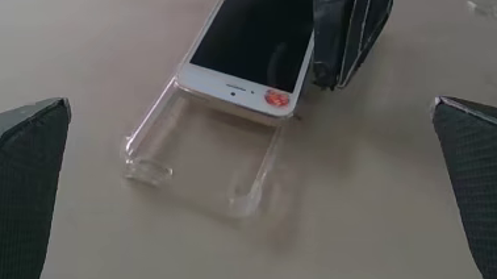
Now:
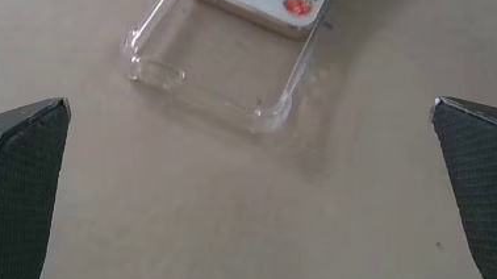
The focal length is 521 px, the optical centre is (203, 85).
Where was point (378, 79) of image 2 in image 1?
[343, 165]
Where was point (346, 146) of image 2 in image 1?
[314, 227]
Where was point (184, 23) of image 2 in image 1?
[173, 125]
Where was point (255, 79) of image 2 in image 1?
[233, 172]
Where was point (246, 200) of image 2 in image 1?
out of view
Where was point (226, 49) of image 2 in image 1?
[209, 146]
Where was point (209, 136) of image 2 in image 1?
[192, 224]
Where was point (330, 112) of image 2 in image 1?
[300, 197]
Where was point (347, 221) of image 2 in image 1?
out of view
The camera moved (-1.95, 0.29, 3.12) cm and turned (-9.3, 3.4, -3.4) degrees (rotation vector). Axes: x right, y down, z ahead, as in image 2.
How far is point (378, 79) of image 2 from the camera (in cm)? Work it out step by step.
Same point in image 1: (343, 165)
Lens distortion: small
Without the rotation = (343, 165) rotated by (9.3, -3.4, 3.4) degrees = (306, 86)
Parallax in x = 306 - 378 = -72 px
Pixels from centre = 306 - 203 = 103 px
Depth = (focal length * move right - pixels from centre * move ahead) / parallax = (521 * (-1.95) - 103 * 3.12) / (-72) = (-1015.95 - 321.36) / (-72) = -1337.31 / (-72) = 18.6 cm
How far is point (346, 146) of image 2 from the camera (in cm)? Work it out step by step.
Same point in image 1: (314, 227)
Lens distortion: small
Without the rotation = (314, 227) rotated by (9.3, -3.4, 3.4) degrees = (273, 143)
Parallax in x = 273 - 346 = -73 px
Pixels from centre = 273 - 203 = 70 px
Depth = (focal length * move right - pixels from centre * move ahead) / parallax = (521 * (-1.95) - 70 * 3.12) / (-73) = (-1015.95 - 218.4) / (-73) = -1234.35 / (-73) = 16.9 cm
